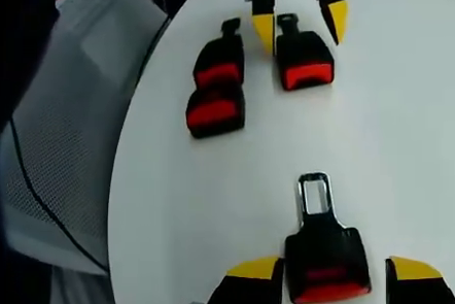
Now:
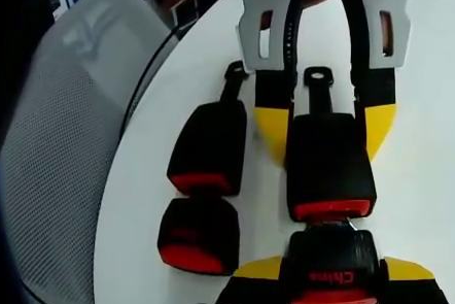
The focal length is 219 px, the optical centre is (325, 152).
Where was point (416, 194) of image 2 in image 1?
[367, 73]
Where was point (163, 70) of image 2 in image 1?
[165, 37]
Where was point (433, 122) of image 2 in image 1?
[377, 37]
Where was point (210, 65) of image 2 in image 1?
[206, 25]
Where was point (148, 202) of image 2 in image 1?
[169, 111]
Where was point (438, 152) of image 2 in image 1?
[381, 52]
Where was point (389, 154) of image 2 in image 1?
[344, 54]
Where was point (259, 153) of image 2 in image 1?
[255, 62]
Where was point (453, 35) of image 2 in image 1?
out of view
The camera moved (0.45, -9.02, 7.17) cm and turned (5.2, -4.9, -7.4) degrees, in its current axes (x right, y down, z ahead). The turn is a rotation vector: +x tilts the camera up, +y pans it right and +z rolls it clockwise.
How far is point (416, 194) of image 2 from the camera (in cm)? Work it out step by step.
In image 1: (367, 73)
Lens distortion: too large to triangulate
Depth by eye ≈ 15.6 cm
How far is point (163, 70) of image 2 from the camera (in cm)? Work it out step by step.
In image 1: (165, 37)
Lens distortion: too large to triangulate
Depth by eye ≈ 23.1 cm
